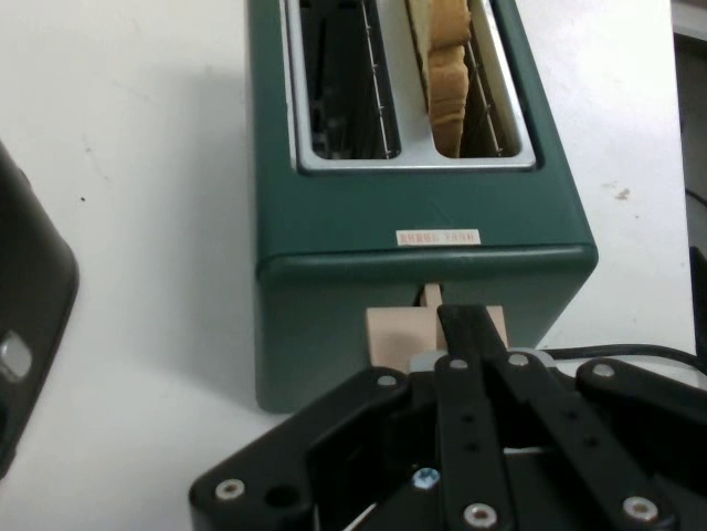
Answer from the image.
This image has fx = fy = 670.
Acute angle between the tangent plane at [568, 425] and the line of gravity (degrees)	47°
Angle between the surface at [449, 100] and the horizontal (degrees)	81°
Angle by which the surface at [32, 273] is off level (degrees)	85°
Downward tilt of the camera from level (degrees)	57°
